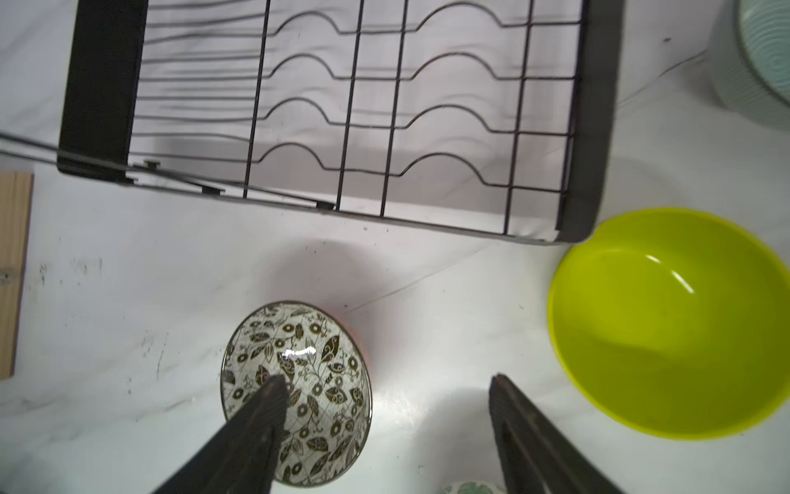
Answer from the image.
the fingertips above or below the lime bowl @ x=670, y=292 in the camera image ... below
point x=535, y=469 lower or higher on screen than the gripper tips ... lower
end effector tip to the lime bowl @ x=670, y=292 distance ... 20.1 centimeters
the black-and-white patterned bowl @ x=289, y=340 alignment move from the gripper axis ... left 8.0 centimeters, down 9.7 centimeters
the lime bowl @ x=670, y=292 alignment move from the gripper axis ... right 18.4 centimeters, down 2.2 centimeters
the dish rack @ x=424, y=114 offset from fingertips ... right 3.4 centimeters, up 6.9 centimeters, forward 17.3 centimeters
